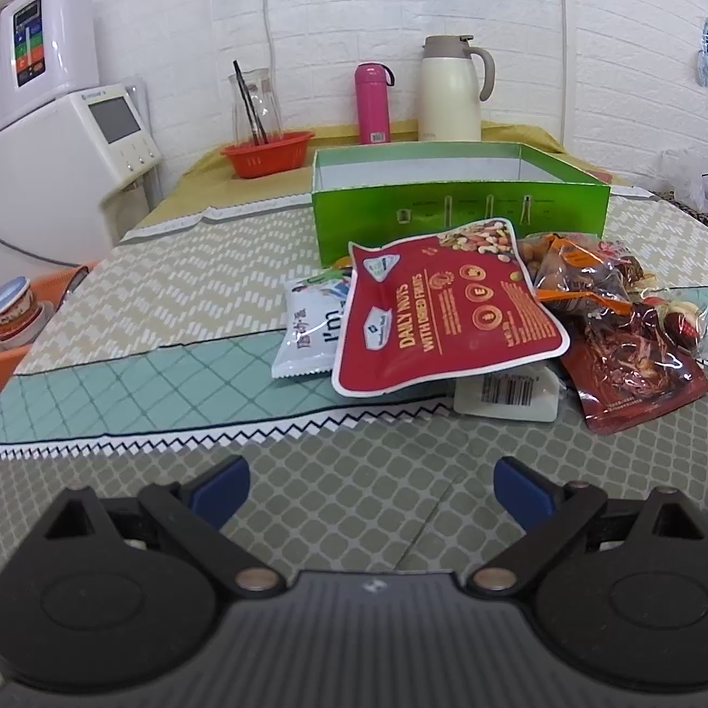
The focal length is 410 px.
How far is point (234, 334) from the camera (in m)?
0.276
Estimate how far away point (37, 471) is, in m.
0.181
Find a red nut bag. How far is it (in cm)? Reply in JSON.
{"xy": [446, 320], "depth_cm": 20.2}
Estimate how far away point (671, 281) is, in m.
0.311
